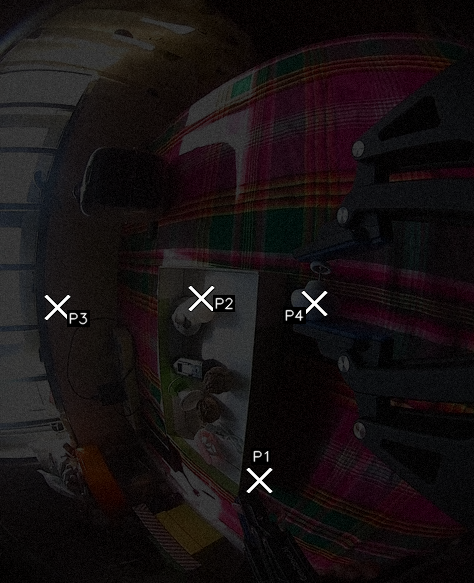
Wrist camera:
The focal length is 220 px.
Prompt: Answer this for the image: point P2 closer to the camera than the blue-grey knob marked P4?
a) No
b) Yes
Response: a

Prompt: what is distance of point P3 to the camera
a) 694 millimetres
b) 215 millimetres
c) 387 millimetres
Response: c

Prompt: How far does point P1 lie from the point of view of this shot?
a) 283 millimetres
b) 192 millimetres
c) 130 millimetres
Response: b

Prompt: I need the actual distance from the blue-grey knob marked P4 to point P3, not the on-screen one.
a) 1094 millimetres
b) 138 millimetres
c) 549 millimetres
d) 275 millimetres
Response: c

